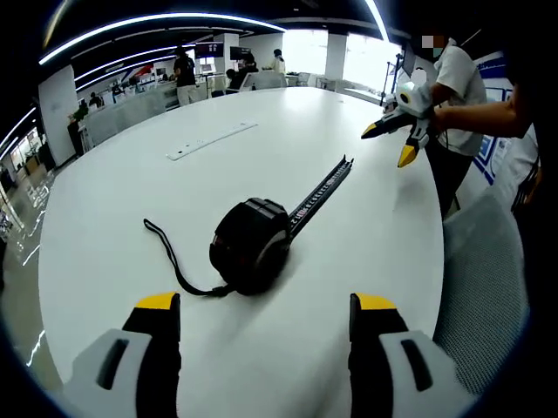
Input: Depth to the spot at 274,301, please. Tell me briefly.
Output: About 177mm.
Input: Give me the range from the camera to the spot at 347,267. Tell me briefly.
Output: 207mm from the camera.
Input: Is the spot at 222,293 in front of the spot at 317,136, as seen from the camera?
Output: Yes
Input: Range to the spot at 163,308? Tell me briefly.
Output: About 75mm.
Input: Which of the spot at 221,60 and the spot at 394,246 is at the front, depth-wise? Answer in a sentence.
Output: The spot at 394,246 is nearer.
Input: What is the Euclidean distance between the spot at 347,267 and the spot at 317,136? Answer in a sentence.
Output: It's about 417mm.
